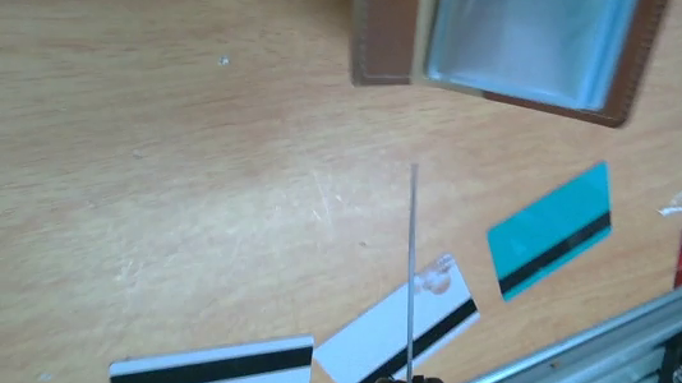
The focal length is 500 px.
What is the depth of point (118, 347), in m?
0.20
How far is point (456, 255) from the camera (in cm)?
26.0
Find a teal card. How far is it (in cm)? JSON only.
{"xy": [560, 225], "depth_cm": 28.6}
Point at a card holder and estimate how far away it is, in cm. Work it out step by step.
Location: (552, 42)
Endpoints: (353, 19), (649, 54)
Size in pixels = √((649 − 353)² + (54 − 19)²) = 298 px
Physical size ≈ 10.8 cm
Distance from the camera = focal length × physical size ÷ size in pixels = 500 × 10.8 ÷ 298 = 18.1 cm
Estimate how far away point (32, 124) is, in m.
0.15
